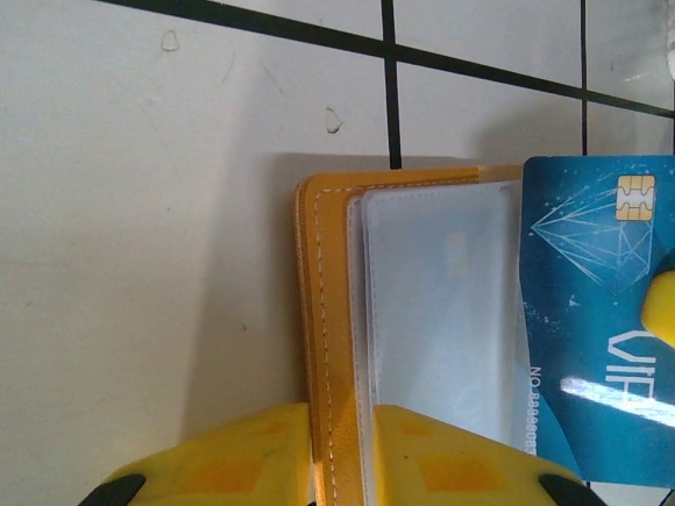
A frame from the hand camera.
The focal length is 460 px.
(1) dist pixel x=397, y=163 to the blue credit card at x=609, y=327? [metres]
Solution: 0.069 m
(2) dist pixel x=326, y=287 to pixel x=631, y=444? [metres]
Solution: 0.095 m
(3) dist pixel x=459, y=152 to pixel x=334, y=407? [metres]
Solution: 0.075 m
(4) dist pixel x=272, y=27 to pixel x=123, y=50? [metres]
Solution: 0.029 m
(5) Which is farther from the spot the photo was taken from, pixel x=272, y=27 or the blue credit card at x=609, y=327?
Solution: The blue credit card at x=609, y=327
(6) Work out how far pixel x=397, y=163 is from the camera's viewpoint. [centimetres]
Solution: 11.0 cm
